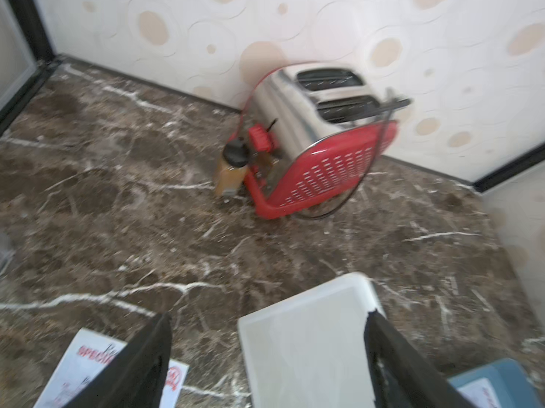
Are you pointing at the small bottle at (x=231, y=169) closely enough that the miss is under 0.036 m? no
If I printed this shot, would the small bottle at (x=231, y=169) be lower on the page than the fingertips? no
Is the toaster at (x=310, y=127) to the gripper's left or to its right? right
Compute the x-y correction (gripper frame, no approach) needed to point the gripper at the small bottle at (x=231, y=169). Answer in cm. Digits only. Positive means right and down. (-5.5, 6.5)
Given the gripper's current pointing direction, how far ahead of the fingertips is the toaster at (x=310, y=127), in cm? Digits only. 28.0
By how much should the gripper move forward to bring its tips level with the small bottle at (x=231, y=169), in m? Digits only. 0.295
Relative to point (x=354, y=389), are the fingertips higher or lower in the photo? higher
